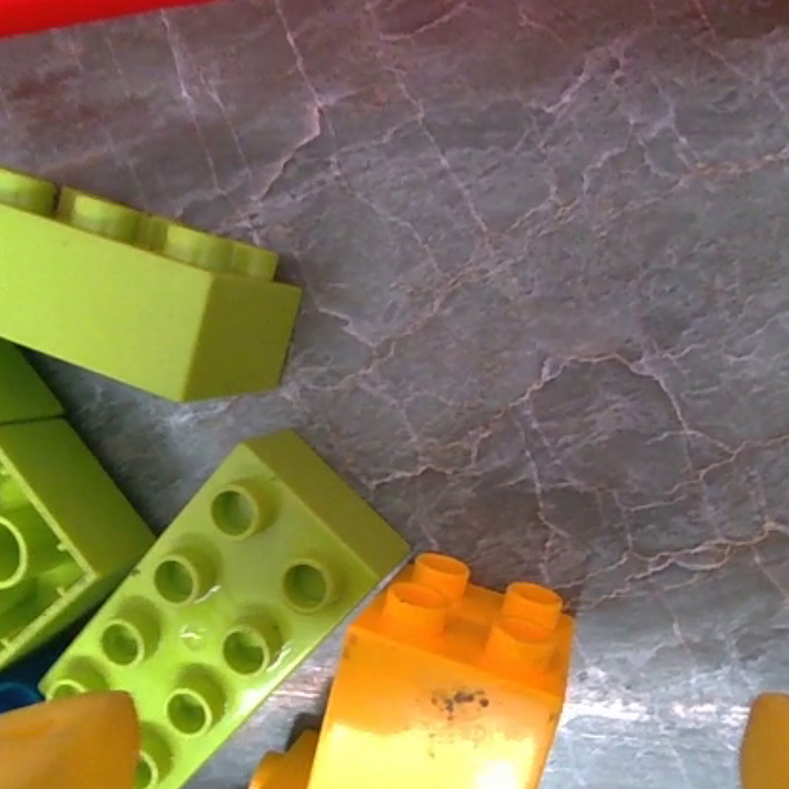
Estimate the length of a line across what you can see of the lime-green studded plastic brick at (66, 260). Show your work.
Physical size ≈ 2.4 cm
Endpoints: (38, 351), (87, 197)
Size in the image = √((87 − 38)² + (351 − 197)²) = 162 px
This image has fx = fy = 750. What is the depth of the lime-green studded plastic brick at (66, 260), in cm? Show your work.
Depth = focal length × physical size / size in the image = 750 × 2.4 / 162 = 11.1 cm
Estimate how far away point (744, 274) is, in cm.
11.5
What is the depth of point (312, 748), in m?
0.137
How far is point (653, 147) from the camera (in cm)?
11.5
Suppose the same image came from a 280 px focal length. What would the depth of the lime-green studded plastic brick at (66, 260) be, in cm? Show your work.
Depth = focal length × physical size / size in the image = 280 × 2.4 / 162 = 4.1 cm
